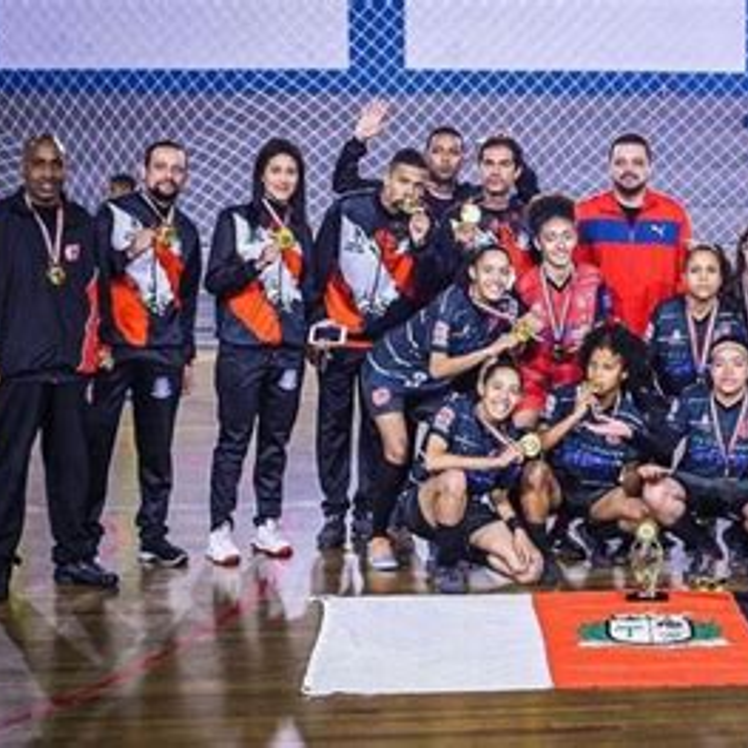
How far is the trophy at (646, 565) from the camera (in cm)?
559.8
